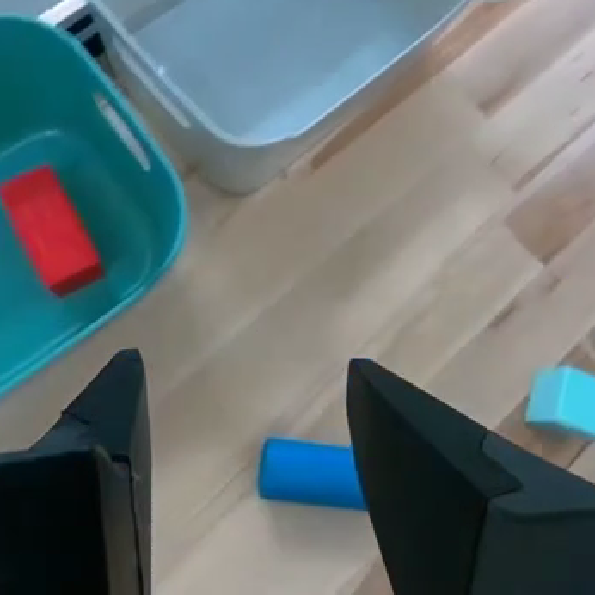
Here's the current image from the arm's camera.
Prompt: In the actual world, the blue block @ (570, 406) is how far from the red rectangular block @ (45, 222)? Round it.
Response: 11 in.

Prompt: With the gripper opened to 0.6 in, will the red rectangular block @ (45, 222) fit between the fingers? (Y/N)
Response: N.

